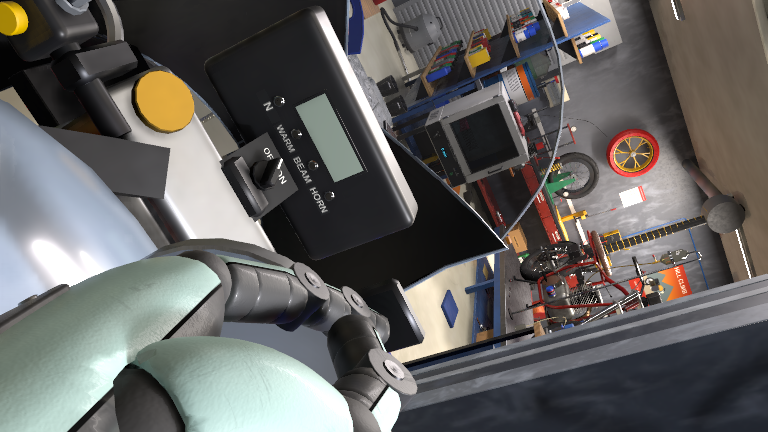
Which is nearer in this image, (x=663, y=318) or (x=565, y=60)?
(x=663, y=318)

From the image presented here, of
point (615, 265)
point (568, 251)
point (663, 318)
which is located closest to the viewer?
point (663, 318)

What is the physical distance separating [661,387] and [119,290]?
7.792ft

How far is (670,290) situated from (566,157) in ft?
8.305

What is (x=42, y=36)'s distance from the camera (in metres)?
0.413

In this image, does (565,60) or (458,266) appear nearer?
(458,266)

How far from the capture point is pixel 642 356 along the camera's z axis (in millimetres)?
2089

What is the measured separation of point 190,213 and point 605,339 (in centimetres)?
204.1

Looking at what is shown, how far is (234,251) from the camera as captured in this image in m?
0.185

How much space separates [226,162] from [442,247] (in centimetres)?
30.0

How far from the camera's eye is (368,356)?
0.421ft

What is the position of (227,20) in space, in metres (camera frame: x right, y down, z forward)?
(-0.221, -0.276, 0.822)

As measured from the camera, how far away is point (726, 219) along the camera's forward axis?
573.6 centimetres

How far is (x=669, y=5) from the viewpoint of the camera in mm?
5680

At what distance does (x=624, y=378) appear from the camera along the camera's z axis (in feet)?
7.017

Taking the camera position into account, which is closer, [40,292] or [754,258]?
[40,292]

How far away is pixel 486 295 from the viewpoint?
5.683m

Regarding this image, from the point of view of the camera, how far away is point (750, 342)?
199.4 centimetres

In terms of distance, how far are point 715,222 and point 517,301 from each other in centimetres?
220.7

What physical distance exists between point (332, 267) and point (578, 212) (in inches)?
278.71

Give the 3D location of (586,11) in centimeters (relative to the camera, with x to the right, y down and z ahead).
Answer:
(163.4, -165.1, 470.9)

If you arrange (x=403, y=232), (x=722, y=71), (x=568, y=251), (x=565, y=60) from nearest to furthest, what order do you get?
(x=403, y=232), (x=722, y=71), (x=568, y=251), (x=565, y=60)

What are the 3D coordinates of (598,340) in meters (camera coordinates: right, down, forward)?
(0.820, 0.476, 2.230)
